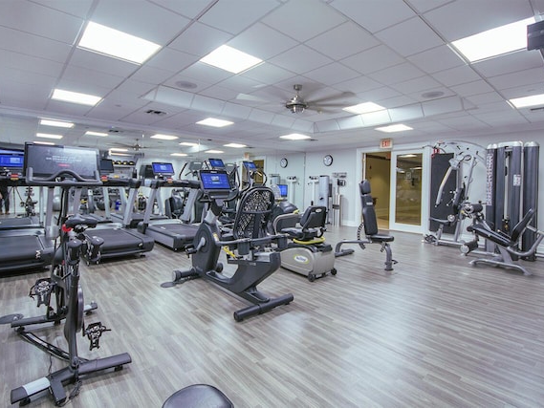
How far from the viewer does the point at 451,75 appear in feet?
12.3

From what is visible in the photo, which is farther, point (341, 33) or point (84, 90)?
point (84, 90)

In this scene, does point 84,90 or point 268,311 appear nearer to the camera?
point 268,311

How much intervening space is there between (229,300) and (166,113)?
4.37 m

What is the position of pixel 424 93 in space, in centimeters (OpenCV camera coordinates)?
(240, -174, 456)

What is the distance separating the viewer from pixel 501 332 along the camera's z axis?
8.45ft

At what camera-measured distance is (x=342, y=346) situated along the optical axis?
2.32 meters

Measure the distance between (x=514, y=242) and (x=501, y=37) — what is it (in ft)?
10.9

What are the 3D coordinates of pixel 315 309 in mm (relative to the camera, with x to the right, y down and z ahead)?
(457, 1087, 3039)

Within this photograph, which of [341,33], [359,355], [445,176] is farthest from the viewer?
[445,176]

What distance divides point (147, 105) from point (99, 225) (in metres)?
2.73

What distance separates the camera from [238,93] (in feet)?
16.2

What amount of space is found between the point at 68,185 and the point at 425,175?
7.89m

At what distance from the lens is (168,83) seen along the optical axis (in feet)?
15.0

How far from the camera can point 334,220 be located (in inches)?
383

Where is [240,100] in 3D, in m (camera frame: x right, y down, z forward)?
(-0.58, -1.90, 5.46)

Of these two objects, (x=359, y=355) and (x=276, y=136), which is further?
(x=276, y=136)

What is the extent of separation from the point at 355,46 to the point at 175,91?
325cm

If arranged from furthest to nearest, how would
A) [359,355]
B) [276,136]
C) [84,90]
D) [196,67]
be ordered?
[276,136], [84,90], [196,67], [359,355]

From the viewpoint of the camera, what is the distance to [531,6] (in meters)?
2.31

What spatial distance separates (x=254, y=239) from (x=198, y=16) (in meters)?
2.16

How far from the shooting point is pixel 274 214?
6.47m

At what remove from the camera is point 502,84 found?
12.9 feet
